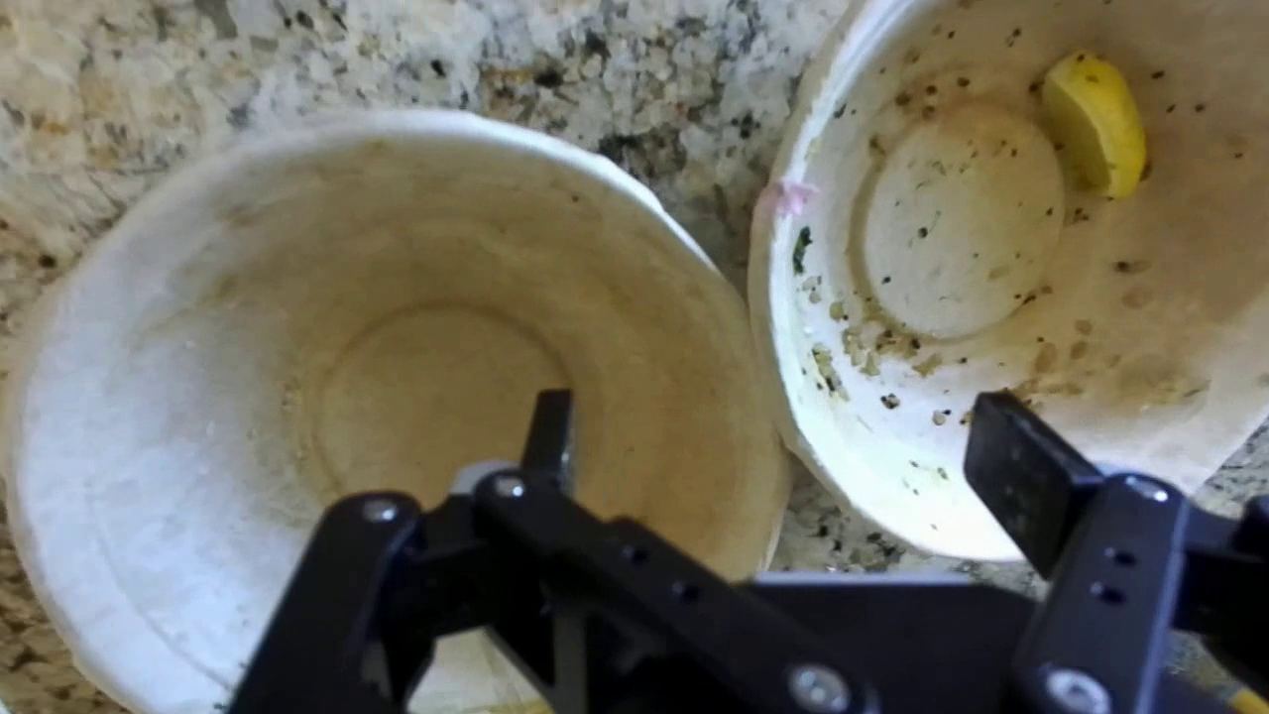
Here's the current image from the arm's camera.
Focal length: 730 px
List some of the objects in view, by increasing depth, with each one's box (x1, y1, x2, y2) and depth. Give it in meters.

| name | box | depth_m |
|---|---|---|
| white paper bowl | [5, 112, 788, 714] | 0.215 |
| yellow lemon wedge | [1042, 51, 1147, 198] | 0.242 |
| white paper bowl | [750, 0, 1269, 559] | 0.268 |

